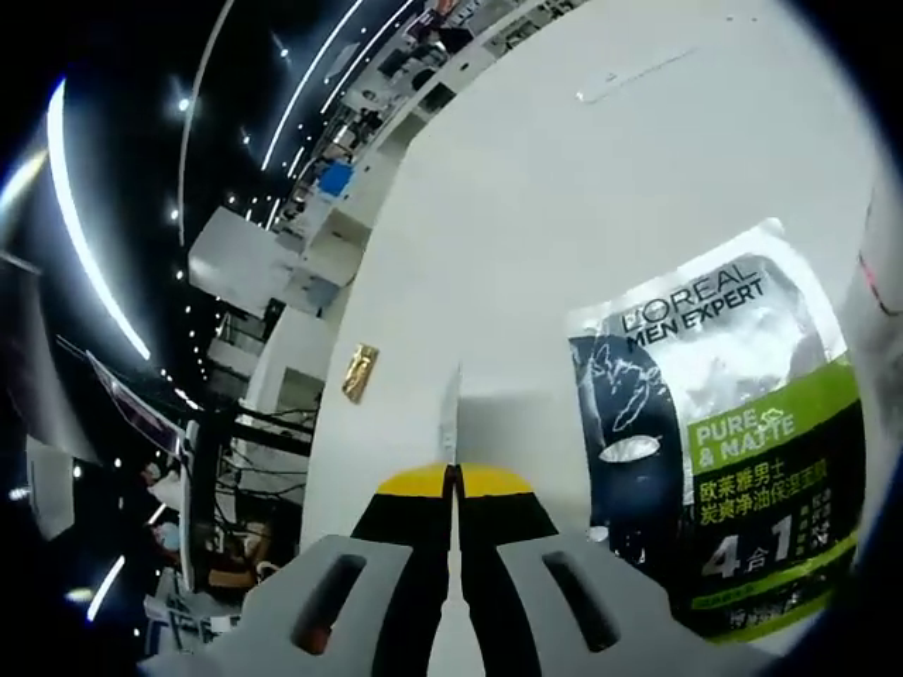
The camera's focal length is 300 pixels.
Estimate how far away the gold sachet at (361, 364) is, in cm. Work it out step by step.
Actual size ≈ 6.4 cm
Edge pixels: (348, 398), (369, 345)
Size in the image = √((369 − 348)² + (398 − 345)²) = 57 px
Depth = focal length × actual size ÷ size in the image = 300 × 6.4 ÷ 57 = 33.7 cm
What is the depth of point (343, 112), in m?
4.322
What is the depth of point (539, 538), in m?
0.063
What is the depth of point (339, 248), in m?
3.364
